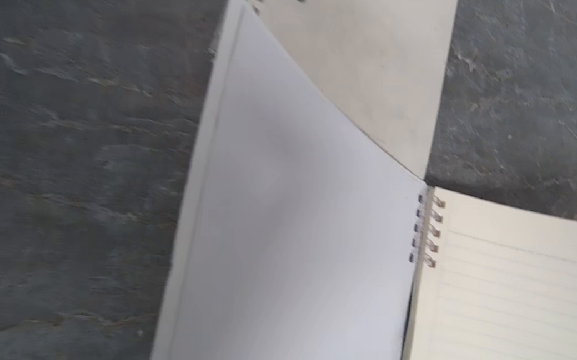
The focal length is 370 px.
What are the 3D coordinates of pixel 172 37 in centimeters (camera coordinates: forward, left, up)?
(21.5, 6.2, 7.3)

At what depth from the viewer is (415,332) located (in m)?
0.224

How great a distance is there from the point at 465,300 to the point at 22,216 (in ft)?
0.829

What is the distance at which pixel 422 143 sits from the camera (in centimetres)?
26.0

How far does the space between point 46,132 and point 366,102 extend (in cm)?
17.8

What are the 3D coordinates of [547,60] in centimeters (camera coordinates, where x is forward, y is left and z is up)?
(32.9, -24.3, 10.5)

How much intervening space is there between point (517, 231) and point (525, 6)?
0.210 m

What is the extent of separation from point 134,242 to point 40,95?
78mm

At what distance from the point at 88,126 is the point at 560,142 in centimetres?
36.6

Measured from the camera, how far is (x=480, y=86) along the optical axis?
0.959 ft

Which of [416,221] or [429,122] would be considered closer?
[416,221]

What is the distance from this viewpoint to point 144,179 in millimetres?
198

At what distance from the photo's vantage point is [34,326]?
17.3 centimetres

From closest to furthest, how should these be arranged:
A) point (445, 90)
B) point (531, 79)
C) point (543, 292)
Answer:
point (543, 292)
point (445, 90)
point (531, 79)

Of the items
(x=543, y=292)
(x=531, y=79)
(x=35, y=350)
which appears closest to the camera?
(x=35, y=350)

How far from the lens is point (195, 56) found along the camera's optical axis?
217 millimetres

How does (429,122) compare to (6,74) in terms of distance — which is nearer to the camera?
(6,74)

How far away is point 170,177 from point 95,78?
5.8 cm

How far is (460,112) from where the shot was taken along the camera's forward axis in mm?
279

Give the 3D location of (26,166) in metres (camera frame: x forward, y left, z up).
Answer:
(0.183, 0.117, 0.005)

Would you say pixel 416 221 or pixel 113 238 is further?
pixel 416 221

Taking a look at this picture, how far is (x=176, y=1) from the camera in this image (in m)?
0.219

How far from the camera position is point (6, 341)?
0.169m
